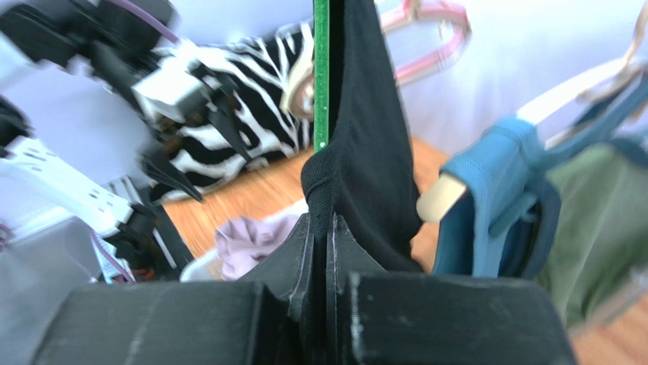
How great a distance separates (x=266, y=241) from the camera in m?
0.603

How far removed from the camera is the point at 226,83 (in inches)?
15.58

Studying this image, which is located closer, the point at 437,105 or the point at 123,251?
the point at 123,251

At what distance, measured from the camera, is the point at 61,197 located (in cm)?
52.1

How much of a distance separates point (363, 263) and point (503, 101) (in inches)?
31.30

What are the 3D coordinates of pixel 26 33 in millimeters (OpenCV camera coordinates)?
(-299, -150, 330)

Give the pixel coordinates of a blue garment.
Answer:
(487,190)

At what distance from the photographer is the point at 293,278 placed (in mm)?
76

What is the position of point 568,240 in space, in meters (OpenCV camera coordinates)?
(0.259, 0.061, 0.337)

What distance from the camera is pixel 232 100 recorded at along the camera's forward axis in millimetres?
416

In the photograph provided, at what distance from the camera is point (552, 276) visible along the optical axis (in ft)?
1.217

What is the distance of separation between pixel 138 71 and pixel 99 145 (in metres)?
0.578

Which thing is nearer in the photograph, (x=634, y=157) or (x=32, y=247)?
(x=634, y=157)

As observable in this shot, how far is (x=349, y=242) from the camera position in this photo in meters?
0.103

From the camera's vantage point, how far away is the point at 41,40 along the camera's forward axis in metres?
0.333

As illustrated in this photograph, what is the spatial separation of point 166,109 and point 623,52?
0.712 m

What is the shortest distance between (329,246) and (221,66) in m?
0.762

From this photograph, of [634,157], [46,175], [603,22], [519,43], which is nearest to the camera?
[634,157]
